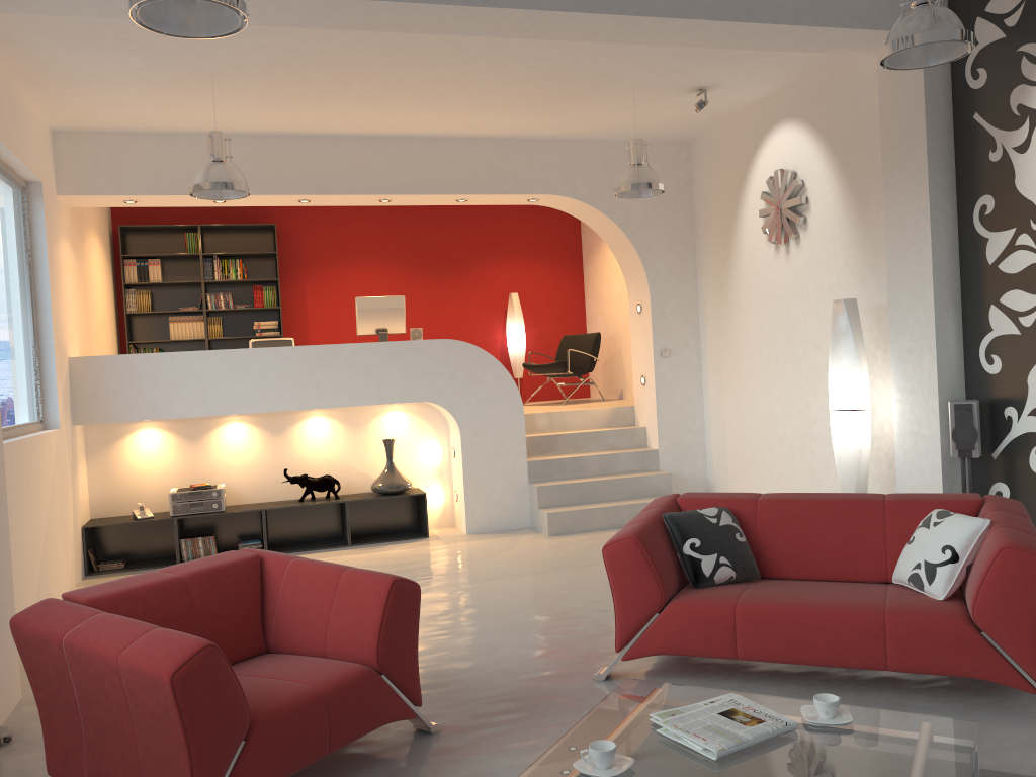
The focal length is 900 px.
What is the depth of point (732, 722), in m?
2.800
